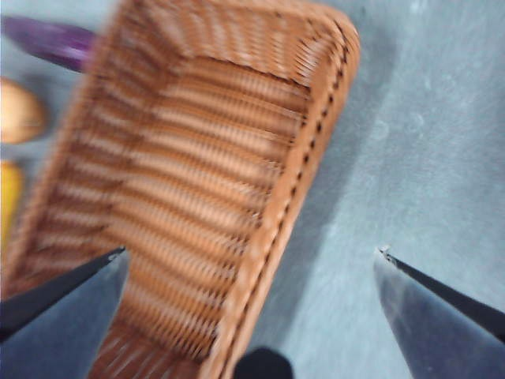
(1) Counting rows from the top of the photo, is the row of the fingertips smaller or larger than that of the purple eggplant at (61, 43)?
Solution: Larger.
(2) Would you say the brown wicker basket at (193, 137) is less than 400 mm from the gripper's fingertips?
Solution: Yes.
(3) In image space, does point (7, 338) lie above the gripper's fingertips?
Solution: No.
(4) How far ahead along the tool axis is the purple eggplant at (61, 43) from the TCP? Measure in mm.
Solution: 223
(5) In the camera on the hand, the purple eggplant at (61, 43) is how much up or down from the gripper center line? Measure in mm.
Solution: up: 77
